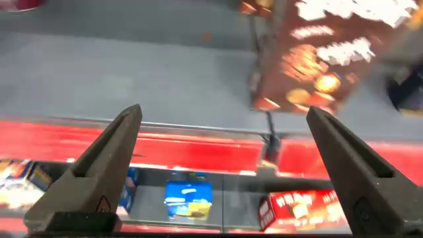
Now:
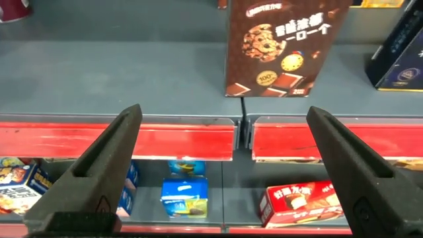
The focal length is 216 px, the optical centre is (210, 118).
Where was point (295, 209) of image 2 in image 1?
[296, 216]
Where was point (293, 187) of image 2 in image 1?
[294, 194]
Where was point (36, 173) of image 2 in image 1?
[36, 168]
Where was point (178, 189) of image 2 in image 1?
[183, 192]
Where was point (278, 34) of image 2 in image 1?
[320, 57]
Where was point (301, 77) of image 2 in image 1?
[332, 98]
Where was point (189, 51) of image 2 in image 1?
[212, 59]
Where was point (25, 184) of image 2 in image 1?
[24, 179]
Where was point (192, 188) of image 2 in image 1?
[196, 192]
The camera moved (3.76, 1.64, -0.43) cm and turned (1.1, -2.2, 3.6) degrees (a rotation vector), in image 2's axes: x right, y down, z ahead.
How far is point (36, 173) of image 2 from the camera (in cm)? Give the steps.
Same point in image 1: (36, 168)
Lens distortion: small
Without the rotation = (36, 168) rotated by (-1.1, 2.2, -3.6) degrees = (52, 181)
Shift in x = 52 - 36 = 16 px
Pixels from centre = 52 - 210 = -158 px
Depth = (focal length * move right - pixels from centre * move ahead) / shift = (216 * 3.76 - (-158) * (-0.43)) / 16 = (812.16 - 67.94) / 16 = 744.22 / 16 = 46.5 cm
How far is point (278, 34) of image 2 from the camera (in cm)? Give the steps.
Same point in image 1: (320, 57)
Lens distortion: small
Without the rotation = (320, 57) rotated by (-1.1, 2.2, -3.6) degrees = (326, 53)
Shift in x = 326 - 278 = 48 px
Pixels from centre = 326 - 210 = 116 px
Depth = (focal length * move right - pixels from centre * move ahead) / shift = (216 * 3.76 - 116 * (-0.43)) / 48 = (812.16 - (-49.88)) / 48 = 862.04 / 48 = 18.0 cm
